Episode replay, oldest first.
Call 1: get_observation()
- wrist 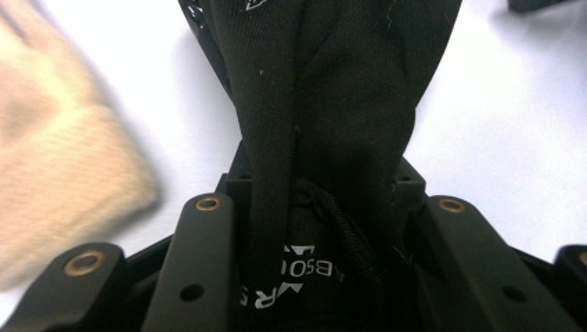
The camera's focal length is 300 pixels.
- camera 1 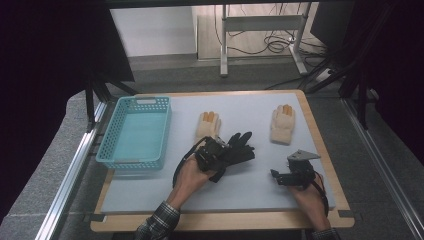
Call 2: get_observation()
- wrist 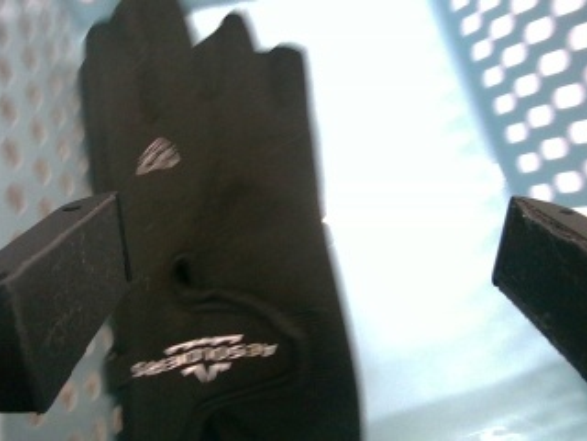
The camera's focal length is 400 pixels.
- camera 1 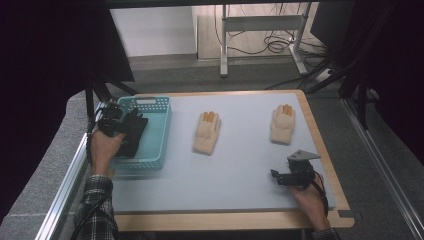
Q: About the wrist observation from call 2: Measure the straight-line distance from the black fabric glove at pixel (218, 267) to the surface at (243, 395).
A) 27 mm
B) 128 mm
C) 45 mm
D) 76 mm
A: C)
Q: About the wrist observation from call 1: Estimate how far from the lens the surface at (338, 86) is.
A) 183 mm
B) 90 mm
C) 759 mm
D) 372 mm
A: B)
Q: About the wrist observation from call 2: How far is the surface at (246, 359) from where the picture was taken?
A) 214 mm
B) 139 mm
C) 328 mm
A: B)
